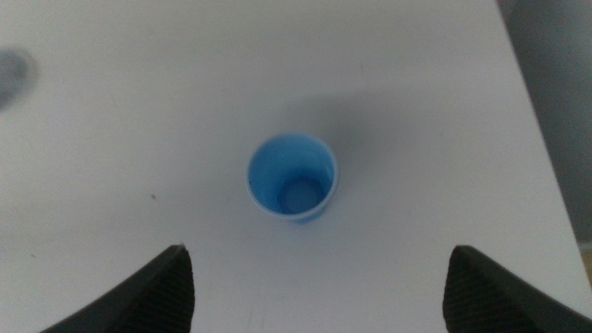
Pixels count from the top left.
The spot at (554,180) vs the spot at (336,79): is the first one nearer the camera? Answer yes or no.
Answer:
yes
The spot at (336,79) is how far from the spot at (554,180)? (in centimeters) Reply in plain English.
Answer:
Just about 22.1 centimetres.
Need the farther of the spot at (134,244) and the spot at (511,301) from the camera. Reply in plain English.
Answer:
The spot at (134,244) is deeper.
